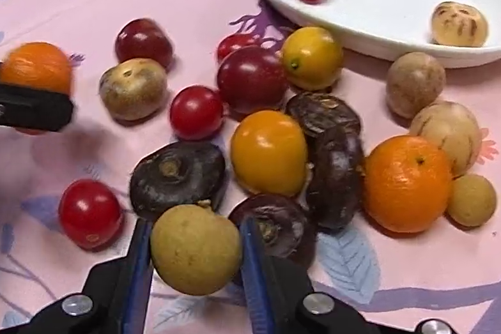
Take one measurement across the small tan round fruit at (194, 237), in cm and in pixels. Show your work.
True size ~ 2.8 cm
Endpoints: (189, 204), (204, 296)
Size in pixels = sqrt((204 - 189)**2 + (296 - 204)**2) = 93 px
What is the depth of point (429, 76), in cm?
18.9
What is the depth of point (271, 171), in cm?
17.1
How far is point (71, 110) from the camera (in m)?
0.171
